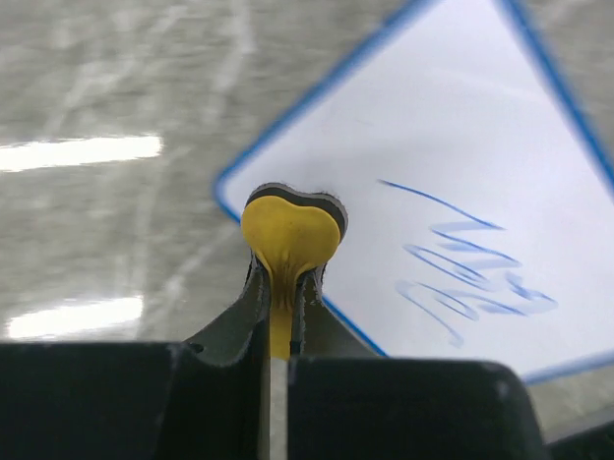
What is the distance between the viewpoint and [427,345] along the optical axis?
12.82 inches

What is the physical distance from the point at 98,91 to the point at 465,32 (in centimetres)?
23.6

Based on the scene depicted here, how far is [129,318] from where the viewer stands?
29.2cm

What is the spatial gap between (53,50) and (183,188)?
122 millimetres

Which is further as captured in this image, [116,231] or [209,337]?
[116,231]

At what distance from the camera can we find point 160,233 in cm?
29.1

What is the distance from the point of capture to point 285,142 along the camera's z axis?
0.796 ft

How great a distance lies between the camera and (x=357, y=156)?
9.40 inches

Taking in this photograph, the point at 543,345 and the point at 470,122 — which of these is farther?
the point at 543,345

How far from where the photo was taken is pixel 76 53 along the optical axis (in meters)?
0.257

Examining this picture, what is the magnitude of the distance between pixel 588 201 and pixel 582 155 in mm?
32

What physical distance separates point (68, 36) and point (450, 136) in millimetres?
255

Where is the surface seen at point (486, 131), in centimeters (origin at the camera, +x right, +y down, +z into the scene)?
(10.0, -5.5, 21.5)

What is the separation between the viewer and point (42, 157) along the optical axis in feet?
0.852

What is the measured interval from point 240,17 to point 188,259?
18.8 centimetres

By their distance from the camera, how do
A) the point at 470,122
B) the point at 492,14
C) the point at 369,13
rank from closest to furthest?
the point at 492,14 < the point at 470,122 < the point at 369,13

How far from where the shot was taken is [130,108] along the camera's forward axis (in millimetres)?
272

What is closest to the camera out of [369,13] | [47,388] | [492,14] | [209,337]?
[47,388]

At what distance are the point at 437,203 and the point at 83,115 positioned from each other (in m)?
0.247

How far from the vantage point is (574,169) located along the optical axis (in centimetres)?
21.8

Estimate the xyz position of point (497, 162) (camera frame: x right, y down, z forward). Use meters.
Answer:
(0.111, -0.039, 0.224)

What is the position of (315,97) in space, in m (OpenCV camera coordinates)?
(0.005, -0.077, 0.224)

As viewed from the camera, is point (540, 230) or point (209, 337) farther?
point (540, 230)
